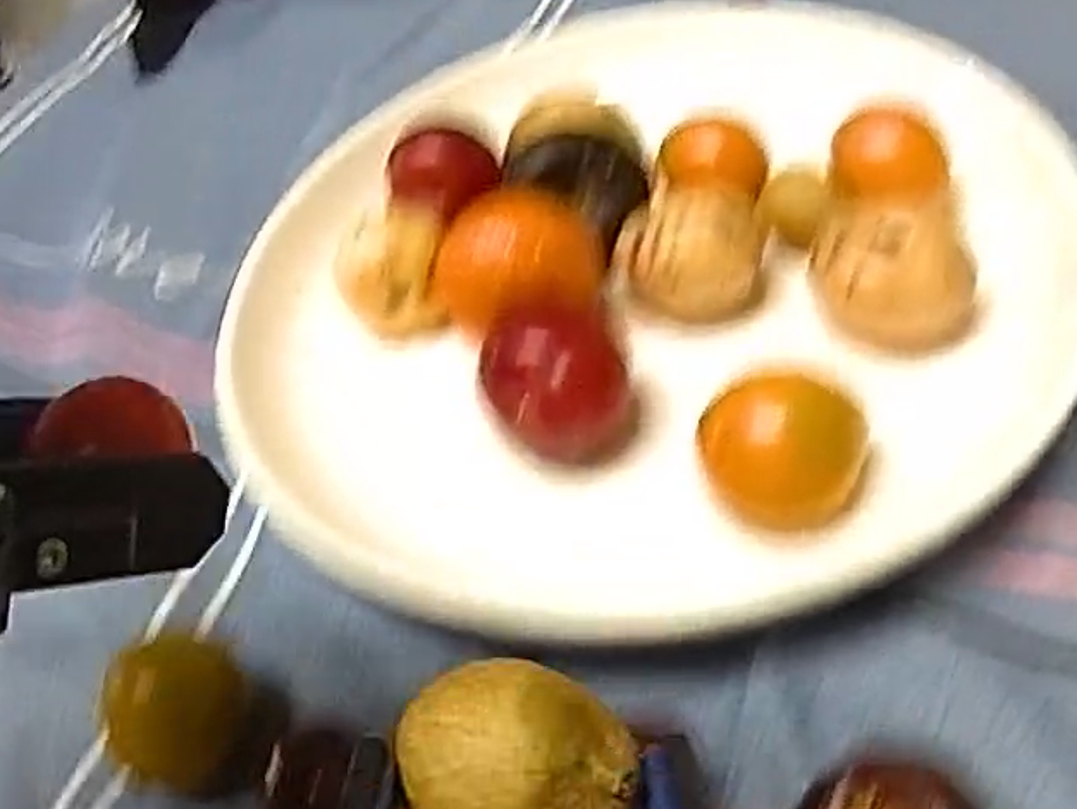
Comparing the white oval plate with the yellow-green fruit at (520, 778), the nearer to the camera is the yellow-green fruit.
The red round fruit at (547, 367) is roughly 36 mm across.
